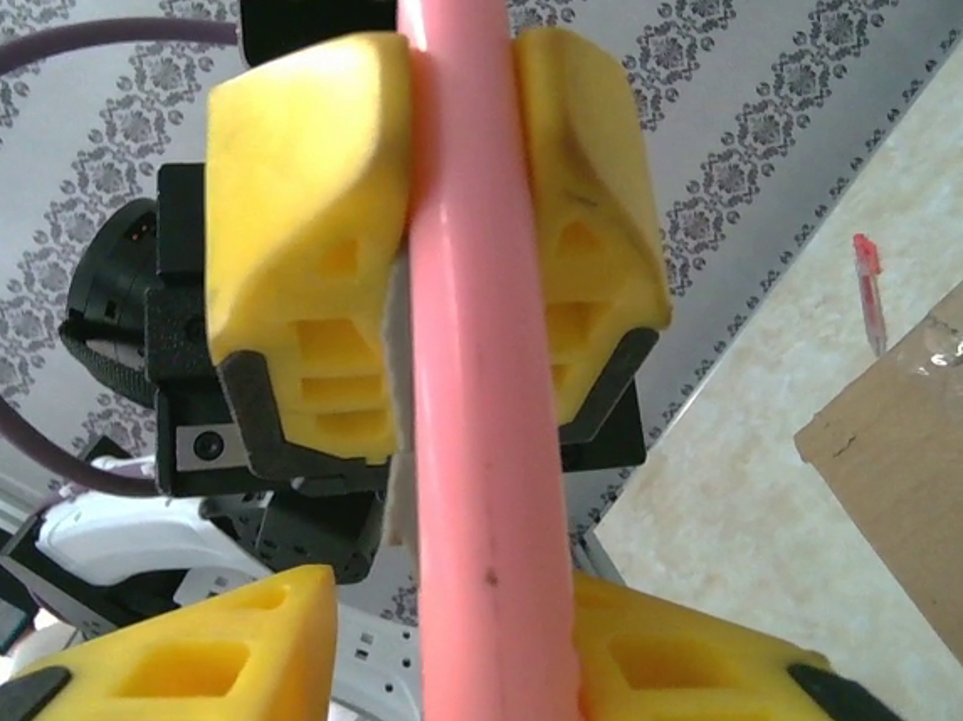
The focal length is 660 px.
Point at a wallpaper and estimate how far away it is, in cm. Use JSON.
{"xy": [773, 54], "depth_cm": 67.6}
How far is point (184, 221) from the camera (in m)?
0.132
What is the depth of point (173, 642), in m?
0.071
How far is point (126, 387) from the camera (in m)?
0.238
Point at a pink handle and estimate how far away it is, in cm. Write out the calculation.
Pixel: (498, 594)
Opposite edges: (415, 343), (546, 339)
Apparent size = sqrt((546 - 415)^2 + (343 - 339)^2) = 131 px
Real size: about 1.1 cm
Distance = focal length * real size / apparent size = 660 * 1.1 / 131 = 5.5 cm
